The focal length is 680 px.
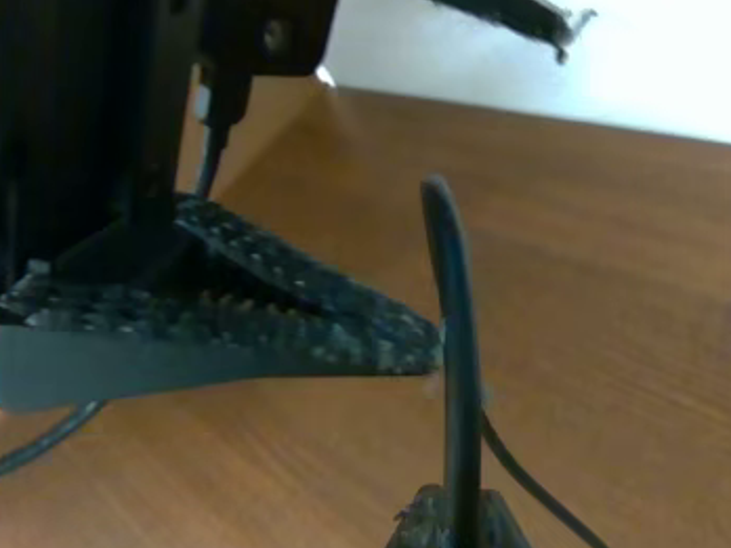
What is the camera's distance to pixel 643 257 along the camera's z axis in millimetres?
505

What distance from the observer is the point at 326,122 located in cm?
87.6

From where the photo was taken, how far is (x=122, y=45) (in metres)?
0.137

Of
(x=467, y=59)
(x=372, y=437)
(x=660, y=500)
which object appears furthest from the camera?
(x=467, y=59)

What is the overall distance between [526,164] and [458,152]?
0.088 metres

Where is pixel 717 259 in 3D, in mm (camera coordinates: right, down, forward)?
(260, -11, 472)

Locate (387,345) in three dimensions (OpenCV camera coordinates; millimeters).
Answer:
(5, 14, 132)

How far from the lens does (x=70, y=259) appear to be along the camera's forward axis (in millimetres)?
137

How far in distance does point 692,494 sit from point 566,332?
0.152 m

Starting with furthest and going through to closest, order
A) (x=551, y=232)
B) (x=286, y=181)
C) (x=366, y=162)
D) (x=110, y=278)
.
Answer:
(x=286, y=181)
(x=366, y=162)
(x=551, y=232)
(x=110, y=278)

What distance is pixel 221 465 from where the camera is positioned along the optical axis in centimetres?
58.7

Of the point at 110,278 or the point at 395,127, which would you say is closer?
the point at 110,278

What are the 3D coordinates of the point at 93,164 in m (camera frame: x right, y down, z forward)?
(-0.053, -0.022, 0.144)

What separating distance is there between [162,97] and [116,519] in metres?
0.546

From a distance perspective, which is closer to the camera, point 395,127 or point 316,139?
point 395,127

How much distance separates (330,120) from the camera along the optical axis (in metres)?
0.870

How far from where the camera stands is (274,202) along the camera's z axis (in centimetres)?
81.1

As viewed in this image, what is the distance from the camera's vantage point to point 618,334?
1.555 feet

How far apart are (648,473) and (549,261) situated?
0.661ft

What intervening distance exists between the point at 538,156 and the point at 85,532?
0.522 meters

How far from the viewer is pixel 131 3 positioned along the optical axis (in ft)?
0.438

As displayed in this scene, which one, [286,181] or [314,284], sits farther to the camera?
[286,181]

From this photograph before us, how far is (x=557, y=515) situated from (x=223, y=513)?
10.64 inches
